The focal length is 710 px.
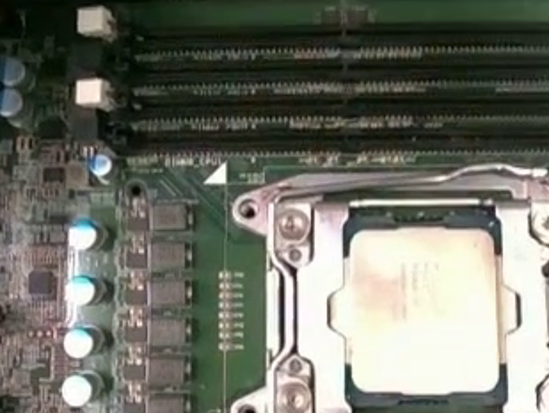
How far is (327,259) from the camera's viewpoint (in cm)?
18.9

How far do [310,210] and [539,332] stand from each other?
2.69 inches

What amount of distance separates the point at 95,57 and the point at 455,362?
0.406 ft

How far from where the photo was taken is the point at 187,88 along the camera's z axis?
203mm

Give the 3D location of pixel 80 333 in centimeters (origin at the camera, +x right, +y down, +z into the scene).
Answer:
(-5.1, 3.4, 18.7)

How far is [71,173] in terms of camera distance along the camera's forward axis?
0.200 m

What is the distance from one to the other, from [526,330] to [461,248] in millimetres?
27

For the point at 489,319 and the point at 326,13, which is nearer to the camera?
the point at 489,319

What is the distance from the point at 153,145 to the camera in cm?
19.9

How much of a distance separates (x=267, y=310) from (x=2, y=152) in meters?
0.089

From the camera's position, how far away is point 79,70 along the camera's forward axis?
0.192 meters

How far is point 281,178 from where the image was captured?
0.199 meters

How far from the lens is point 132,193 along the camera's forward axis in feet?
0.657

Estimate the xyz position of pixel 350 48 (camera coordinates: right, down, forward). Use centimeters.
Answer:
(2.2, -4.5, 20.1)

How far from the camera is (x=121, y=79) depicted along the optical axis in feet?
0.641

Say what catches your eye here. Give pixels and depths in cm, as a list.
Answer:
- cpu (421, 301): 18.4 cm

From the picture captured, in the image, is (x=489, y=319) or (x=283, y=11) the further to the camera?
(x=283, y=11)
